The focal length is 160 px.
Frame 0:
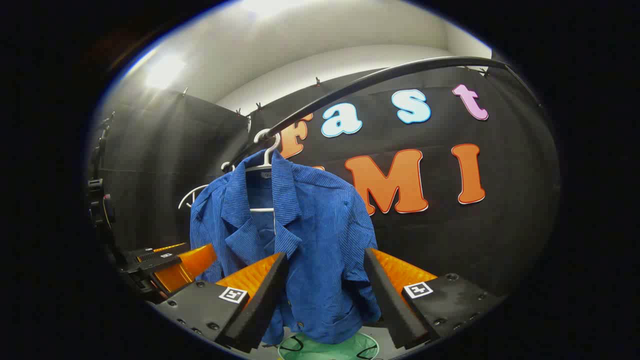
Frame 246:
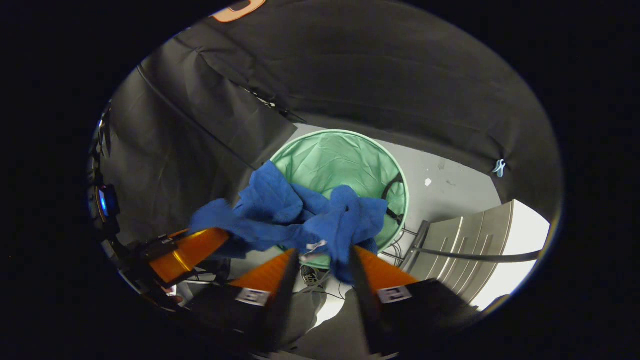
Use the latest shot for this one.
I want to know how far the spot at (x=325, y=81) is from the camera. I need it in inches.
Approximately 22.4in
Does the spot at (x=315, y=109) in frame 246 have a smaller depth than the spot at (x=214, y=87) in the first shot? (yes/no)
Yes
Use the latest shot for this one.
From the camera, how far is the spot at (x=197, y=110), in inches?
Approximately 18.9in
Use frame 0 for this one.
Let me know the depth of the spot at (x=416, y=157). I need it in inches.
Approximately 25.0in
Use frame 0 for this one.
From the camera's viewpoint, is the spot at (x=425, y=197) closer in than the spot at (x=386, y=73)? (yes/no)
No
